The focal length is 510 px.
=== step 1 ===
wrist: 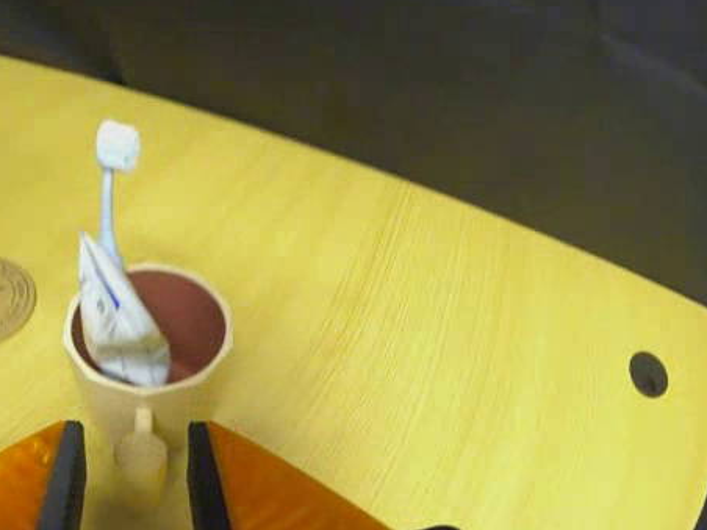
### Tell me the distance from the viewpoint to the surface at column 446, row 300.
0.369 metres

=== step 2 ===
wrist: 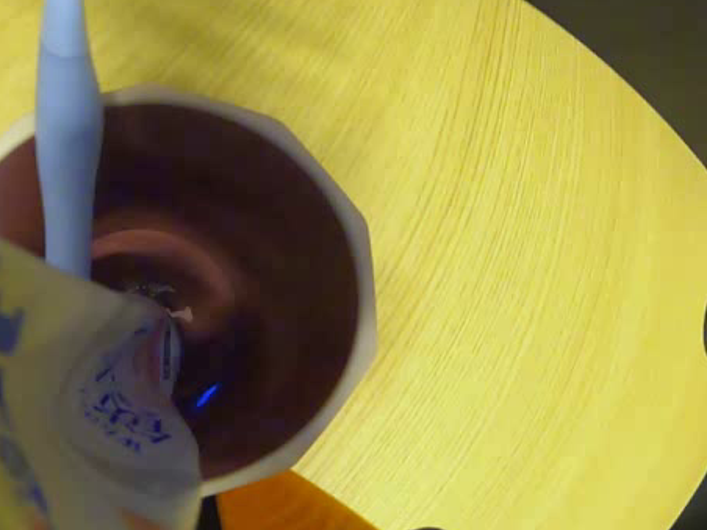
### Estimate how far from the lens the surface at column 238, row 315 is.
0.156 metres

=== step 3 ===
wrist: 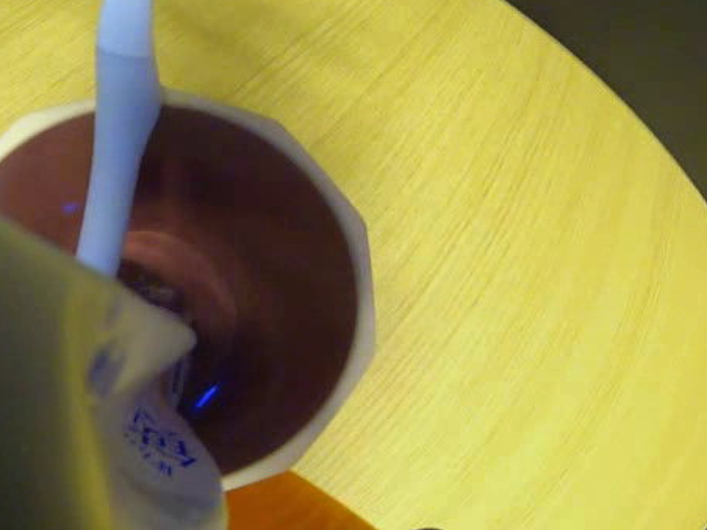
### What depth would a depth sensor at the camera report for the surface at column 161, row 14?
0.214 metres

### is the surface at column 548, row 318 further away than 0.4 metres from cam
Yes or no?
no

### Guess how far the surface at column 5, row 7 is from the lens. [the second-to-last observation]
0.160 metres

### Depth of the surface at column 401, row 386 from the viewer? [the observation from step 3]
0.209 metres

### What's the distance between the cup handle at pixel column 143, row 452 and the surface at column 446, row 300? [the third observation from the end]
0.254 metres

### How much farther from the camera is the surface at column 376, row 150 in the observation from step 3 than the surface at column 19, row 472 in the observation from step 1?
0.137 metres

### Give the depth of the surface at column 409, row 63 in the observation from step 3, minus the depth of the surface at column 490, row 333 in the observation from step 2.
0.039 metres

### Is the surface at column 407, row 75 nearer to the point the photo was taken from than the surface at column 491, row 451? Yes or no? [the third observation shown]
no

